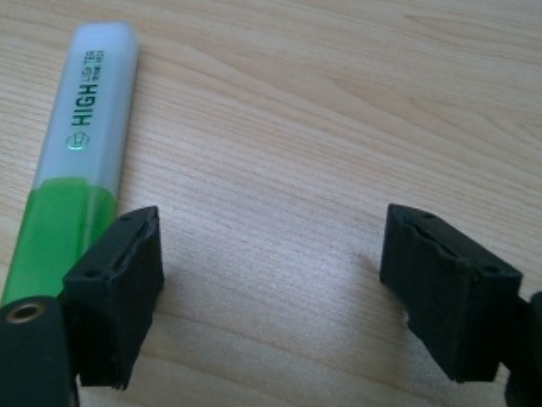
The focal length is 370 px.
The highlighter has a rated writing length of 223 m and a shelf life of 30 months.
How much distance separates the camera from the highlighter at (73, 170)? [cm] Digits only.

10.5

The point at (502, 163) or the point at (139, 285), farther from camera?

point at (502, 163)

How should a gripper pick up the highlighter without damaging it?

Grip its sides gently

Say which is more distant from the camera: the point at (9, 124) or the point at (185, 341).

point at (9, 124)

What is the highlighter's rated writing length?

The highlighter's rated writing length is 223 m.

How far is the point at (293, 92) away from the highlighter at (73, 170)? [cm] Digits only.

8.6

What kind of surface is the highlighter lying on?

A light wood-grain tabletop

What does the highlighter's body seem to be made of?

Plastic

